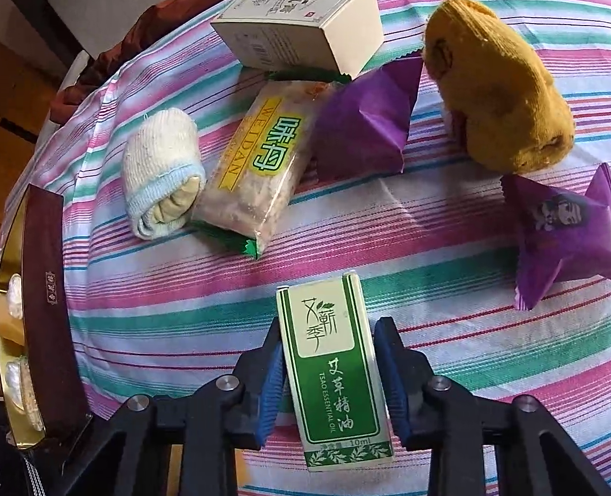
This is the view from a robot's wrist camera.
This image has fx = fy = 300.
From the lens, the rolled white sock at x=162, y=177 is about 146 millimeters away.
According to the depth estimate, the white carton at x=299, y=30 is 124 millimeters from the camera.
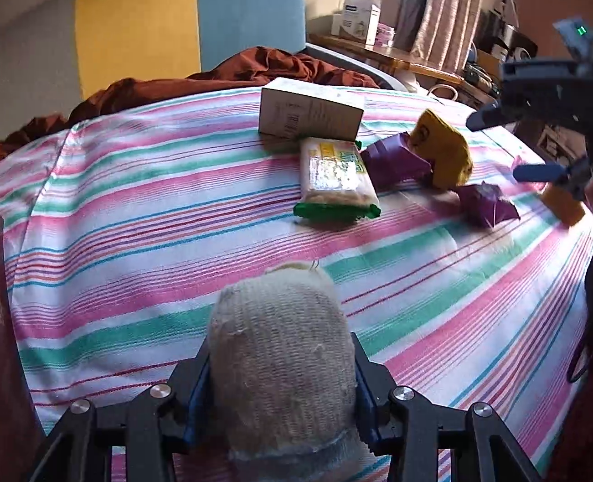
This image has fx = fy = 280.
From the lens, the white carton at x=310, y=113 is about 244 millimeters away.
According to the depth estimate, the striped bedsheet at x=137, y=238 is 155 millimeters from the camera.
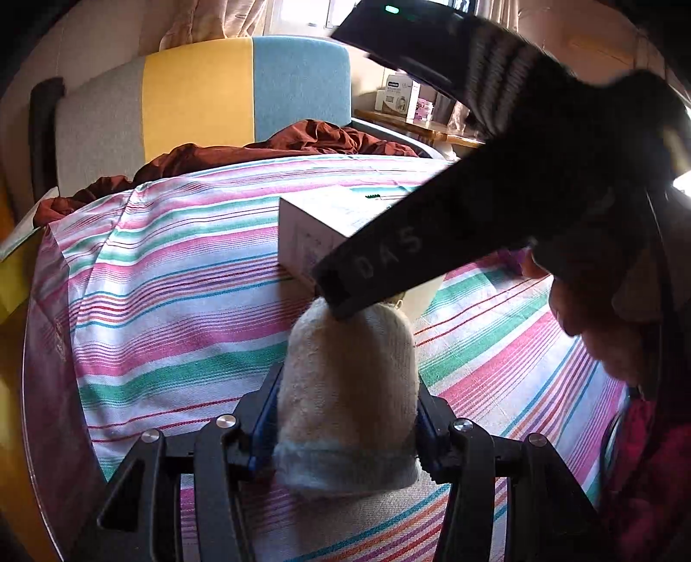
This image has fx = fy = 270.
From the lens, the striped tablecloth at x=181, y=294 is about 147 millimeters away.
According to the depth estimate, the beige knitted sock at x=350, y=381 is 81 millimeters from the camera.
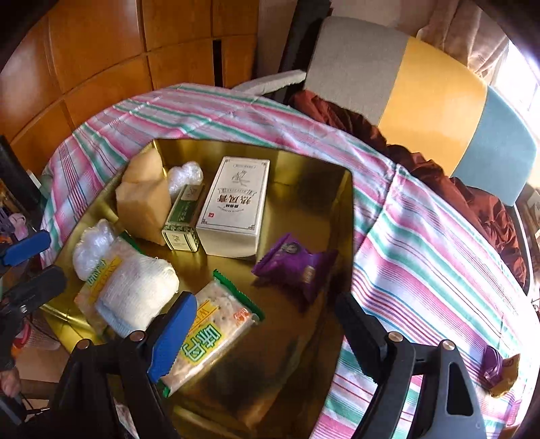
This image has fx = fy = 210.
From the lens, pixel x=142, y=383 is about 45 millimeters away.
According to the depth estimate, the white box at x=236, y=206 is 177 millimeters from the camera.
